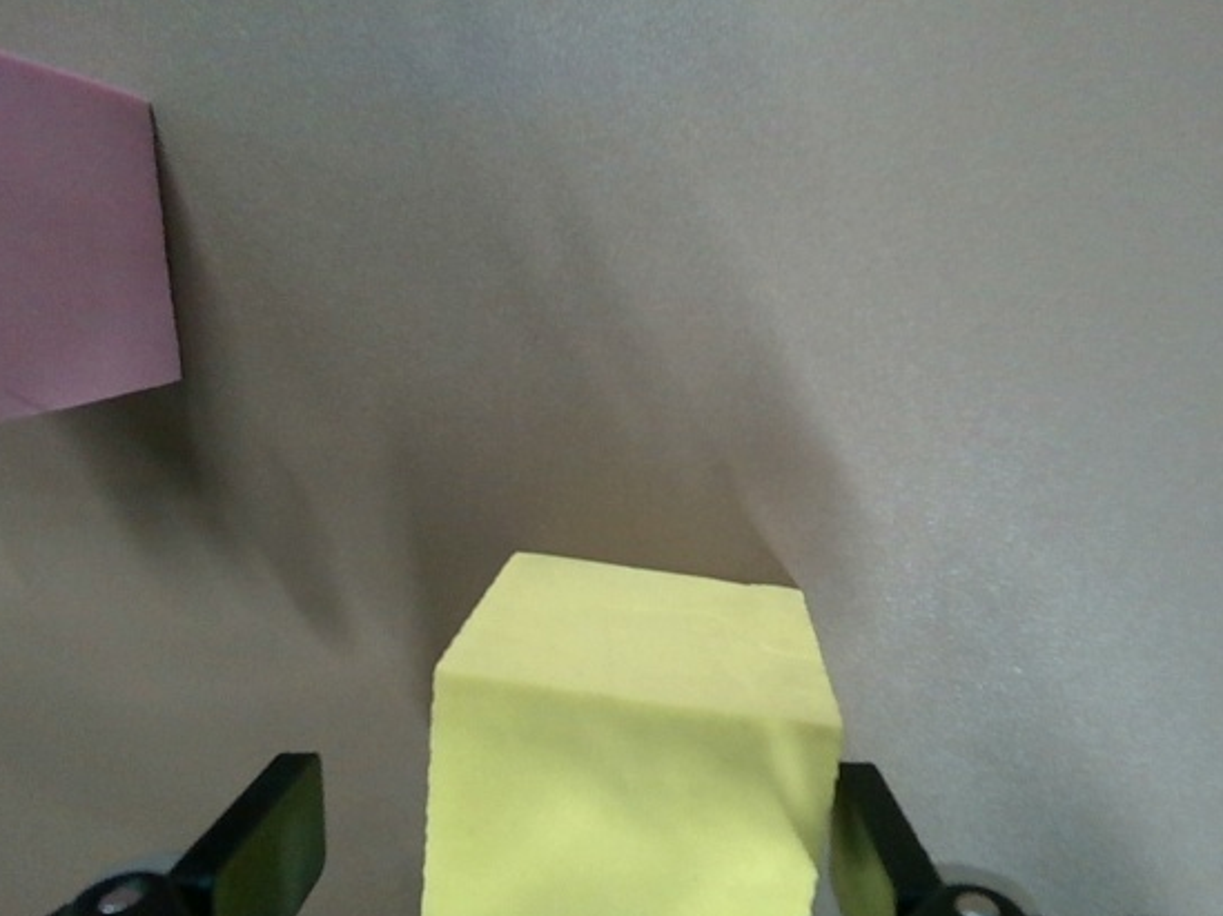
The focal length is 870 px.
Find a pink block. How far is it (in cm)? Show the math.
Position in the image: (38, 239)
Endpoints: (46, 70), (46, 408)
Size in the image = 408 − 70 = 338 px
True size ≈ 5.9 cm
Depth = focal length × true size / size in the image = 870 × 5.9 / 338 = 15.2 cm
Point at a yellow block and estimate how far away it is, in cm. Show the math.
Position in the image: (638, 736)
Endpoints: (430, 763), (827, 817)
Size in the image = √((827 − 430)² + (817 − 763)²) = 401 px
True size ≈ 6.3 cm
Depth = focal length × true size / size in the image = 870 × 6.3 / 401 = 13.7 cm
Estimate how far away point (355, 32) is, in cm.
17.1
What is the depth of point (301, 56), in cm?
17.3
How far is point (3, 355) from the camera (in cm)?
14.0
